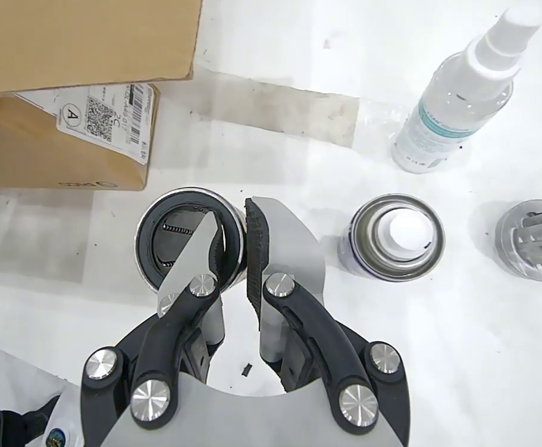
Input: What is the true 3D distance from the spot at pixel (491, 372) to the spot at pixel (232, 201) (meters)? Digits only.
Output: 0.237
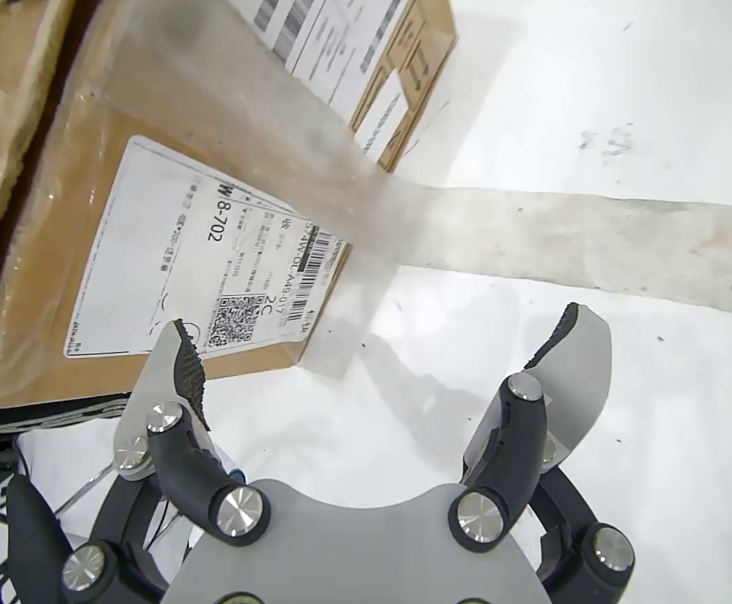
Input: What is the true 3D distance from the spot at pixel (674, 129) to the spot at pixel (305, 387) (meters)? Digits only.
Output: 0.258
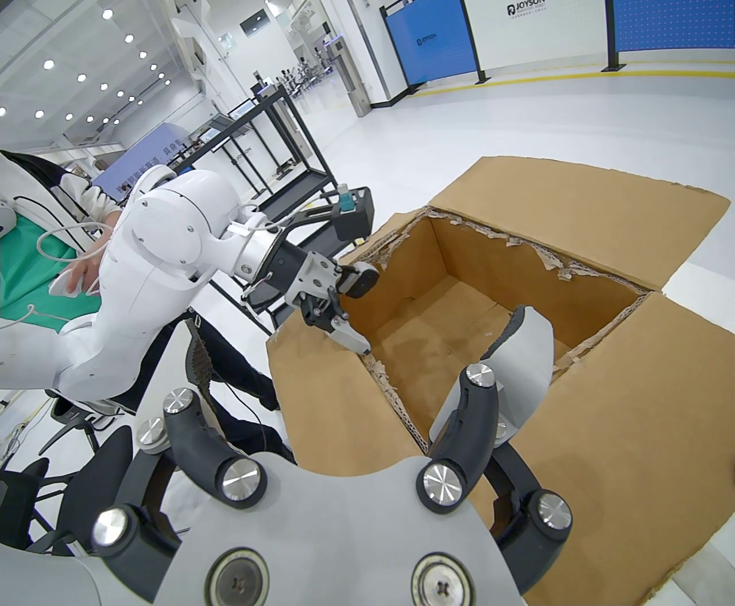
Input: What is the true 3D distance from the spot at pixel (498, 93) to the spot at pixel (468, 453) (meters)? Digits only.
Output: 3.595
